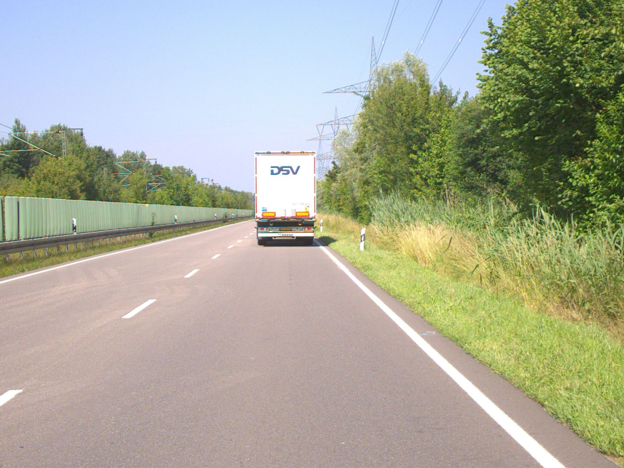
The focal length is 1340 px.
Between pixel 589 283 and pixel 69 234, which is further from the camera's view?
pixel 69 234

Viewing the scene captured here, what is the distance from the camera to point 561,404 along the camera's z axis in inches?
411

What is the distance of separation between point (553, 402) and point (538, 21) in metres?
19.2

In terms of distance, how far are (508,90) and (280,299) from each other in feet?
35.1

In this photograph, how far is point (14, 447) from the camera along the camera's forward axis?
8.58m

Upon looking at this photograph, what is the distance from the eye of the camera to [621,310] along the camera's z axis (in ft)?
55.2

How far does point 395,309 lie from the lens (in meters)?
20.7

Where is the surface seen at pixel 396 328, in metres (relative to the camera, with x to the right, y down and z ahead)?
(1.09, 1.21, 17.37)

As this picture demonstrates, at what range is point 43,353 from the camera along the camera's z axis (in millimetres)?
14247

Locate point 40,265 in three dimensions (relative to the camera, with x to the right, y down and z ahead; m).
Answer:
(-7.16, 0.82, 35.25)

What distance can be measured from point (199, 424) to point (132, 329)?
24.3ft

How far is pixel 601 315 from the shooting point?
57.7 feet

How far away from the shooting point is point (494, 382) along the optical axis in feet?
39.5

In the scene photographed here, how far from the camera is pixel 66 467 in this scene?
7945mm

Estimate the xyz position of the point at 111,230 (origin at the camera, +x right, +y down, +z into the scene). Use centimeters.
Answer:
(-781, -12, 5225)

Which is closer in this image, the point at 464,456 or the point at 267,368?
the point at 464,456

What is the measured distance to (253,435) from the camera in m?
9.17

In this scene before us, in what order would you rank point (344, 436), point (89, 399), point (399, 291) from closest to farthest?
1. point (344, 436)
2. point (89, 399)
3. point (399, 291)

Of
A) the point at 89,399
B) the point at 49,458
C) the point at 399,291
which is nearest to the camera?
the point at 49,458

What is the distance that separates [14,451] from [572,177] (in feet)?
72.3

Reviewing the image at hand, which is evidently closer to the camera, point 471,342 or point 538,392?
point 538,392

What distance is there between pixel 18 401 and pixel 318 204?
4466 cm

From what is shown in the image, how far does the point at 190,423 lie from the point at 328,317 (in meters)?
9.54
